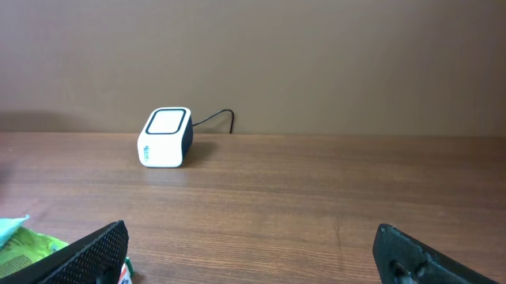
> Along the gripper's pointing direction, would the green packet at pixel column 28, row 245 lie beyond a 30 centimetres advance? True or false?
false
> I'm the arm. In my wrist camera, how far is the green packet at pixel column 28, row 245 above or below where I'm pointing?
down: 17.3 centimetres
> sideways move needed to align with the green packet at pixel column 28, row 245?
left: 27.1 centimetres
